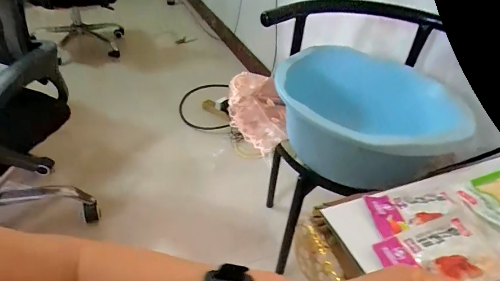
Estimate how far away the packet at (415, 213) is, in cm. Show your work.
Edge pixels: (373, 222), (446, 193)
True size ≈ 10.1 cm
Apparent size = √((446 - 373)² + (222 - 193)²) = 79 px
Focal length ≈ 330 px
Depth = focal length · true size / apparent size = 330 · 10.1 / 79 = 42.2 cm
